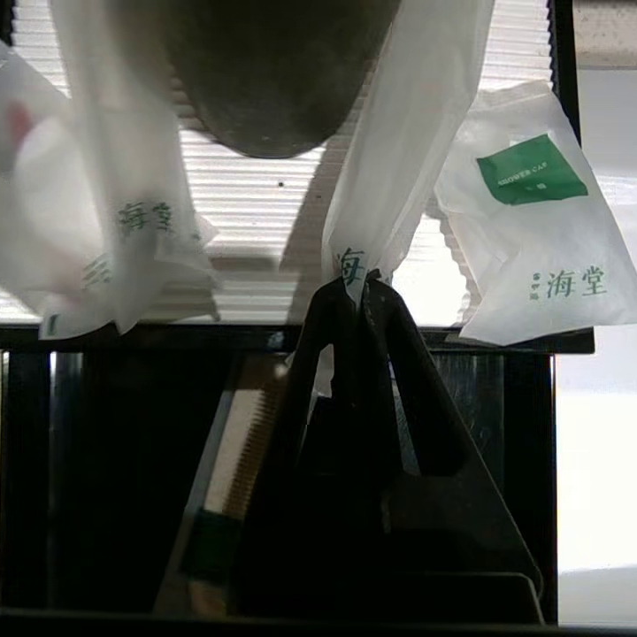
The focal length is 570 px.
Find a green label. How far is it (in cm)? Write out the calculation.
Pixel: (529, 173)
Edges: (491, 192), (567, 163)
Size in the image = √((567 − 491)² + (192 − 163)²) = 81 px
Physical size ≈ 2.7 cm
Distance from the camera = focal length × physical size / size in the image = 570 × 2.7 / 81 = 19.0 cm
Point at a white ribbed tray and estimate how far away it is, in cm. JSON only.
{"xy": [261, 197], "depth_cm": 19.8}
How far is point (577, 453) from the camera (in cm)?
40.3
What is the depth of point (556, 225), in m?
0.191
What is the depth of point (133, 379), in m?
0.244
